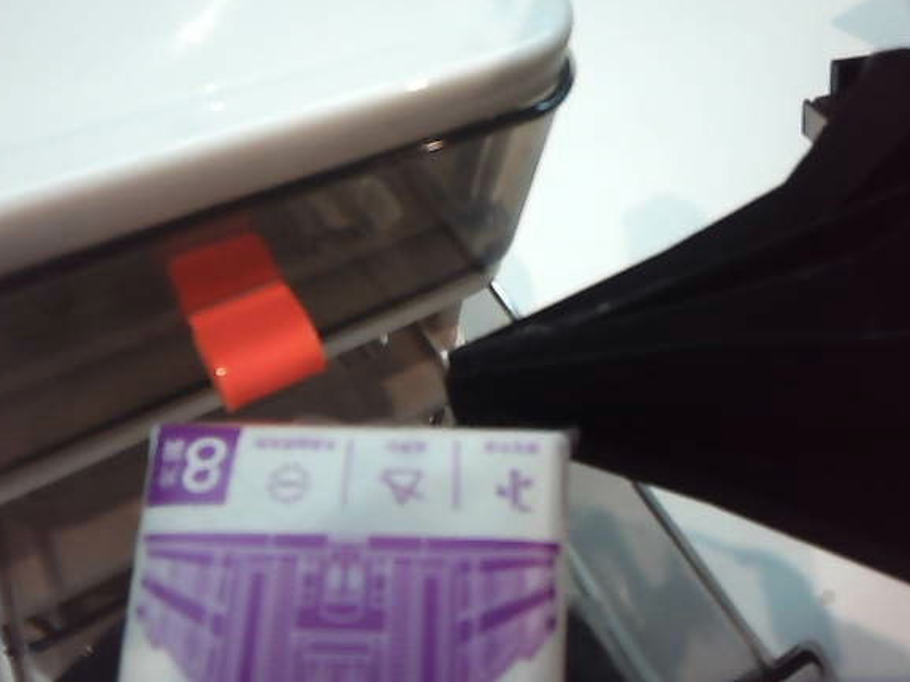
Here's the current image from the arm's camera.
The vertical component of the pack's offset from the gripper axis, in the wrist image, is 20 mm up.
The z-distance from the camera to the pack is 75 mm.
